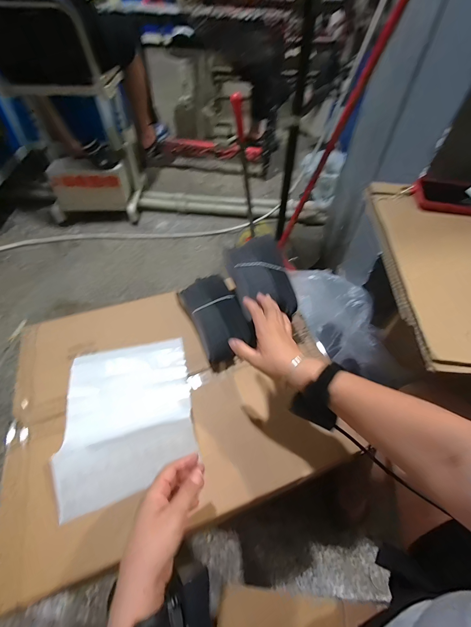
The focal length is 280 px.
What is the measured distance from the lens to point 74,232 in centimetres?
141.6

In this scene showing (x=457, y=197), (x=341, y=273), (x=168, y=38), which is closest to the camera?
(x=457, y=197)

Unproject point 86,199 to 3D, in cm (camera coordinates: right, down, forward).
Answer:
(-75.4, -57.9, 140.6)

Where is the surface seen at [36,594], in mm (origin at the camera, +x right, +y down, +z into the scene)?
(-255, 360, 356)

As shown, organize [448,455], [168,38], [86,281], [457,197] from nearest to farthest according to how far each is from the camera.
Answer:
[448,455], [457,197], [86,281], [168,38]

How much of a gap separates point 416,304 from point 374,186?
269mm

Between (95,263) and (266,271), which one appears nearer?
(266,271)

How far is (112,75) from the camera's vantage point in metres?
1.094

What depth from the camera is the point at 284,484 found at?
1.458ft

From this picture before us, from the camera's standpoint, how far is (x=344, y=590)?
2.009 feet

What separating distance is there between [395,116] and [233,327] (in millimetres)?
762

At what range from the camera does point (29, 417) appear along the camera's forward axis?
50.0cm

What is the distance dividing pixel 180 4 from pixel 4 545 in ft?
8.312

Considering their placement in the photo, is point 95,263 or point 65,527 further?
point 95,263

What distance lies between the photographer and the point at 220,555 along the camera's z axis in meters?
0.644

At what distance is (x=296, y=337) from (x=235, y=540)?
0.513 meters

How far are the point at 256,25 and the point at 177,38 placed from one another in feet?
1.662

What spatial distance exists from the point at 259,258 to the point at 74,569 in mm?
580

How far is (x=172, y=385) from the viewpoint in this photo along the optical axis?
20.86 inches

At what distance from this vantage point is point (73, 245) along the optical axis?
1.338 m

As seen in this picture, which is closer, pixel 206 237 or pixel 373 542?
pixel 373 542

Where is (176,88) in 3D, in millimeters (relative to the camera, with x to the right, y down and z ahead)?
(-429, -1647, 2028)

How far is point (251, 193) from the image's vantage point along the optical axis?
6.202 ft
